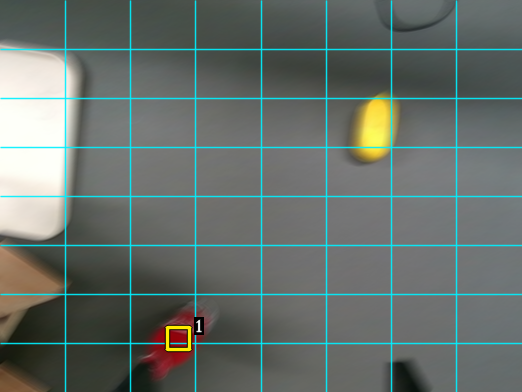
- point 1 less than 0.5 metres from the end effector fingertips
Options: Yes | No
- Yes
